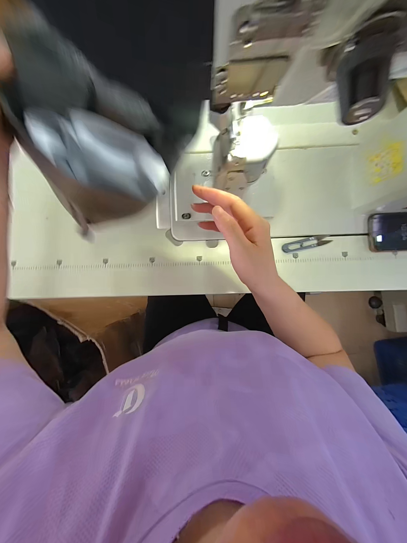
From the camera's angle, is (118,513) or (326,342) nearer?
(118,513)

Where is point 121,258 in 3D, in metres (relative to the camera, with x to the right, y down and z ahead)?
(-0.174, -0.028, 0.400)

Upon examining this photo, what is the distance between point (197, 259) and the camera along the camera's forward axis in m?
0.40

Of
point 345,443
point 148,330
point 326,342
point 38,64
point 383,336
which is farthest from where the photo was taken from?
point 383,336

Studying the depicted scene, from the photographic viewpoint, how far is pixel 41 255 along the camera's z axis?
398 mm

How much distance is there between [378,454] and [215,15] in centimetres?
30.5

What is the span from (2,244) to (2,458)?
0.703 feet

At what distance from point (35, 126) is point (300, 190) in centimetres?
42.6

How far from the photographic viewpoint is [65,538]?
120 mm

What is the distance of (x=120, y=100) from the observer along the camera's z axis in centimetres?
23.0

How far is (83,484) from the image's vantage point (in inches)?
5.51

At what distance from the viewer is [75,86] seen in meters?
0.22

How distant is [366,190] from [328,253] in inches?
5.01

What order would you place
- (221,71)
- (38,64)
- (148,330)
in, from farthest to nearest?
(148,330)
(38,64)
(221,71)

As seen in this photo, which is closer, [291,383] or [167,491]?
[167,491]

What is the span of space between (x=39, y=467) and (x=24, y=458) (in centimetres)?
1.4

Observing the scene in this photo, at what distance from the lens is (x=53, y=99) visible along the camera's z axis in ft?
0.72

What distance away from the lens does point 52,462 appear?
5.73 inches

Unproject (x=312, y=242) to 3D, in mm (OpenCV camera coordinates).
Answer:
(225, -60, 388)

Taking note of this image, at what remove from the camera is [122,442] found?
162 mm

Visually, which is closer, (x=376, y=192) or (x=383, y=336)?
(x=376, y=192)

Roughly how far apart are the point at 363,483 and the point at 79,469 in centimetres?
21.9

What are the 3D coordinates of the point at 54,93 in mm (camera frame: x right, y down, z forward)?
(-172, -206, 218)
